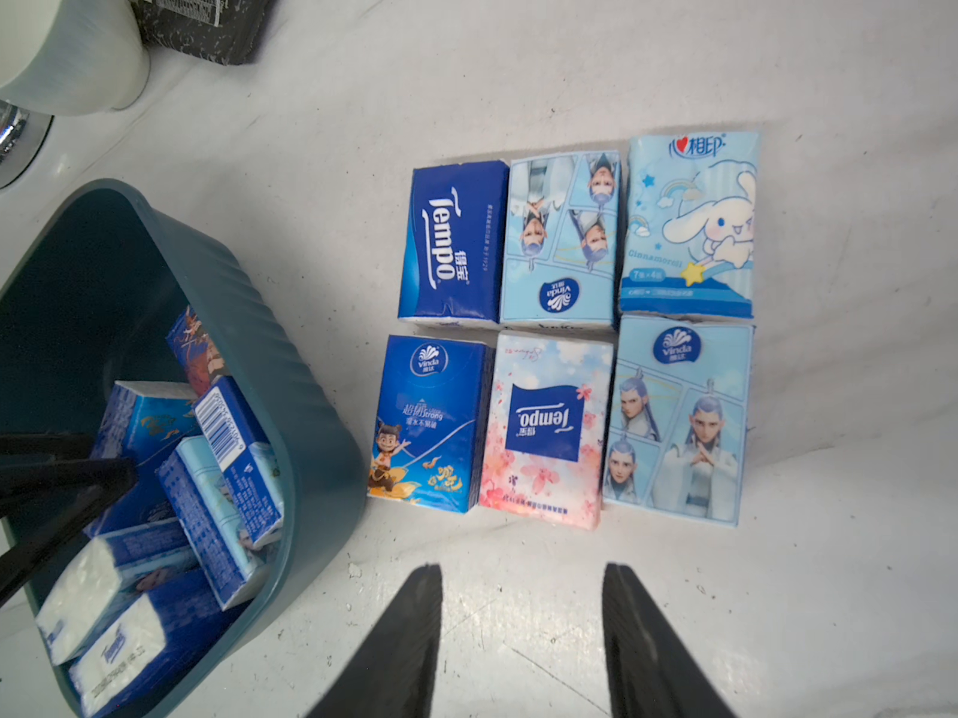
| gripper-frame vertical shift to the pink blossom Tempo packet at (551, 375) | up by 0.003 m |
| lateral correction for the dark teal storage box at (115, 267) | left |
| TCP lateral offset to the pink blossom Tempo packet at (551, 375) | right by 0.012 m |
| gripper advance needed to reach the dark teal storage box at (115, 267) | 0.189 m |
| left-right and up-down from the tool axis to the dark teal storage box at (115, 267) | left by 0.260 m, up by 0.022 m |
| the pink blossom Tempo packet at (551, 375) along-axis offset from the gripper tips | 0.091 m |
